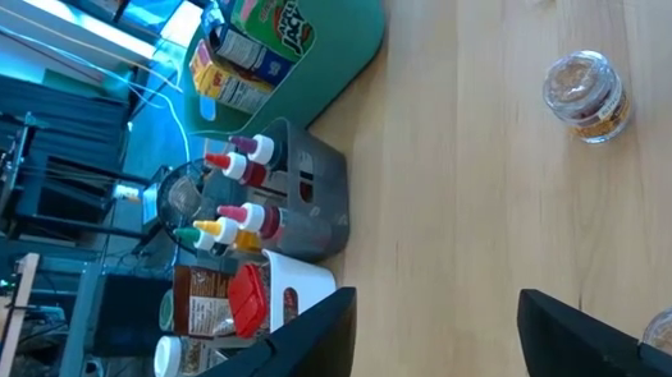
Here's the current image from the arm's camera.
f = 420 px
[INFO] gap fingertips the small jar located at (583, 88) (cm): 19.1
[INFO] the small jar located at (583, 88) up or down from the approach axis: up
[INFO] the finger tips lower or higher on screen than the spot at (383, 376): higher
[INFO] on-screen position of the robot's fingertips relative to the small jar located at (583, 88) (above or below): below
